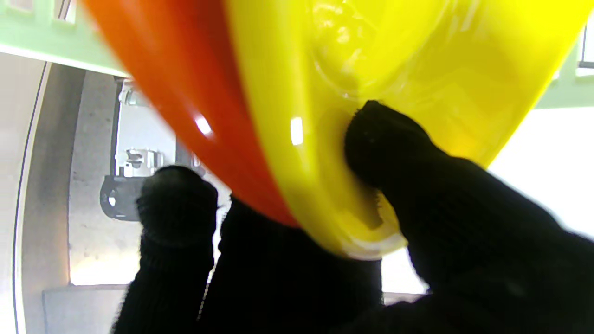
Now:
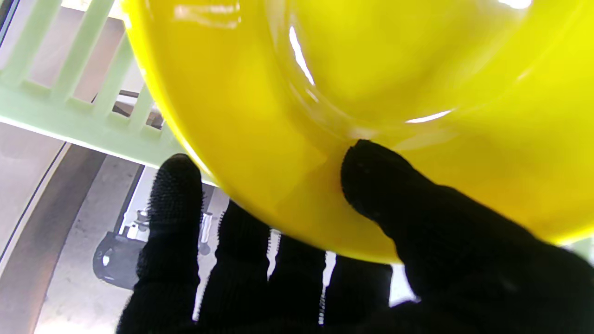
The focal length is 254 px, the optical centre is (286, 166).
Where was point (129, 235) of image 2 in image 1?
[126, 175]
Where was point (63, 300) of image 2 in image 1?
[86, 244]
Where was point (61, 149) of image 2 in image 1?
[33, 111]
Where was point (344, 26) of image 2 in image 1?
out of view
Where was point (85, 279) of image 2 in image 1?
[99, 221]
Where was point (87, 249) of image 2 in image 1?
[91, 195]
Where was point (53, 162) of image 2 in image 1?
[30, 126]
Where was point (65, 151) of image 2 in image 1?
[38, 113]
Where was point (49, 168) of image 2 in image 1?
[29, 132]
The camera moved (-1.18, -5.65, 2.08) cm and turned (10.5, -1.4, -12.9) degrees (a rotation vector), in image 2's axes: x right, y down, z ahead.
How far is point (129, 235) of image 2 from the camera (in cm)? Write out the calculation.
Same point in image 1: (126, 175)
Lens distortion: small
Without the rotation = (126, 175) rotated by (-10.5, 1.4, 12.9) degrees = (130, 186)
Disparity in y = 186 - 235 = -49 px
Pixels from centre = 186 - 166 = 20 px
Depth = (focal length * move down - pixels from centre * move ahead) / disparity = (254 * (-5.65) - 20 * 2.08) / (-49) = (-1435.1 - 41.6) / (-49) = -1476.7 / (-49) = 30.1 cm
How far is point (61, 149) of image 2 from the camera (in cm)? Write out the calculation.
Same point in image 1: (33, 111)
Lens distortion: small
Without the rotation = (33, 111) rotated by (-10.5, 1.4, 12.9) degrees = (67, 108)
Disparity in y = 108 - 149 = -41 px
Pixels from centre = 108 - 166 = -58 px
Depth = (focal length * move down - pixels from centre * move ahead) / disparity = (254 * (-5.65) - (-58) * 2.08) / (-41) = (-1435.1 - (-120.64)) / (-41) = -1314.46 / (-41) = 32.1 cm
